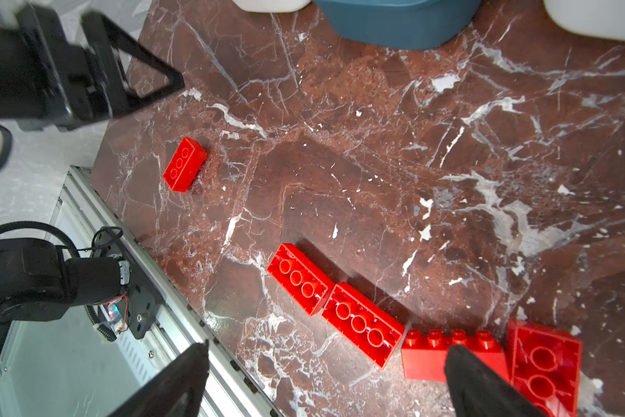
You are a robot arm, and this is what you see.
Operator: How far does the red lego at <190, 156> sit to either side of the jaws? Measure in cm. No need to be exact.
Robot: It's 17 centimeters left.
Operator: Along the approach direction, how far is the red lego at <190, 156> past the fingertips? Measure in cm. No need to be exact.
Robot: It's 26 centimeters.
